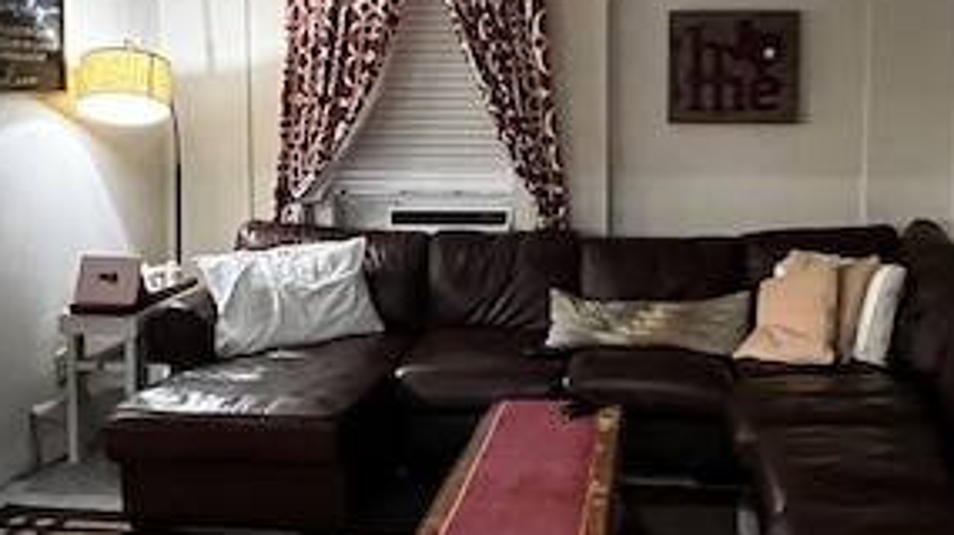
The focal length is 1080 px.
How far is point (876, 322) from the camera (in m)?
3.96
